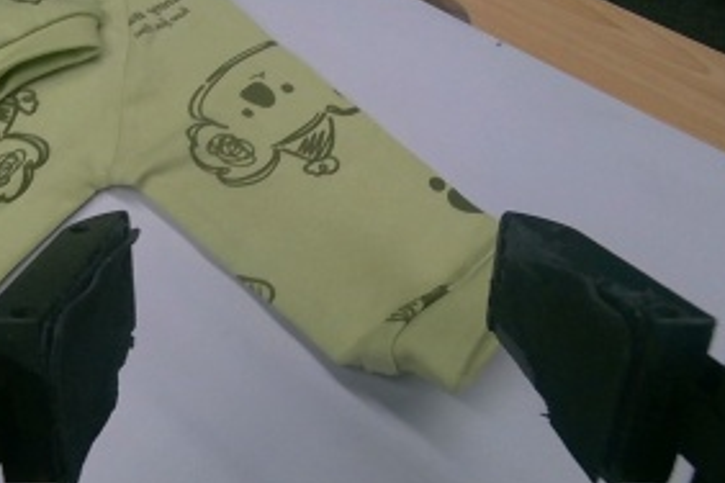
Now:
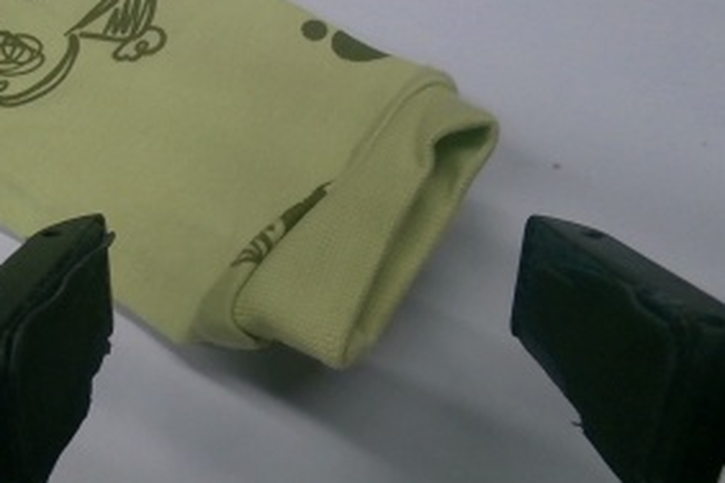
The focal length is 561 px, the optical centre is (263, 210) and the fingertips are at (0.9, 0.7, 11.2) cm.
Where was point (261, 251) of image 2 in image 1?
[408, 315]
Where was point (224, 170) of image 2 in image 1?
[373, 261]
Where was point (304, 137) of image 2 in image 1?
[425, 252]
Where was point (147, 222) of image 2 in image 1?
[321, 283]
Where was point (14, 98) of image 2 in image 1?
[233, 181]
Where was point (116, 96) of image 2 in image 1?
[304, 196]
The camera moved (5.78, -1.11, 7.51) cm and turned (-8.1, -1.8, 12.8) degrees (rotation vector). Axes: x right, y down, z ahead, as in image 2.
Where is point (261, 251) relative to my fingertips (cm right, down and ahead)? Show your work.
In image 1: (408, 315)
Lens distortion: small
With the camera's turn undone = (408, 315) rotated by (8.1, 1.8, -12.8) degrees = (436, 199)
Disparity in x = 436 - 261 = 175 px
Pixels from centre = 436 - 263 = 173 px
Depth = (focal length * move right - pixels from centre * move ahead) / disparity = (561 * 5.78 - 173 * 7.51) / 175 = (3242.58 - 1299.23) / 175 = 1943.35 / 175 = 11.1 cm
Right of the camera = (x - centre x) * depth / focal length = (261 - 263) * 11.1 / 561 = 0.0 cm
Down from the camera = (y - centre y) * depth / focal length = (251 - 210) * 11.1 / 561 = 0.8 cm
From the fingertips = (right, down, depth) - fingertips = (0.0, 0.8, 11.1) - (0.9, 0.7, 11.2) = (-0.9, 0.1, -0.1) cm
Between the fingers? yes
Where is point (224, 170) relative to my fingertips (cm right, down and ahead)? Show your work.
In image 1: (373, 261)
Lens distortion: small
With the camera's turn undone = (373, 261) rotated by (8.1, 1.8, -12.8) degrees = (391, 154)
Disparity in x = 391 - 224 = 167 px
Pixels from centre = 391 - 263 = 128 px
Depth = (focal length * move right - pixels from centre * move ahead) / disparity = (561 * 5.78 - 128 * 7.51) / 167 = (3242.58 - 961.28) / 167 = 2281.3 / 167 = 13.7 cm
Right of the camera = (x - centre x) * depth / focal length = (224 - 263) * 13.7 / 561 = -1.0 cm
Down from the camera = (y - centre y) * depth / focal length = (170 - 210) * 13.7 / 561 = -1.0 cm
From the fingertips = (right, down, depth) - fingertips = (-1.0, -1.0, 13.7) - (0.9, 0.7, 11.2) = (-1.9, -1.7, 2.5) cm
Between the fingers? no
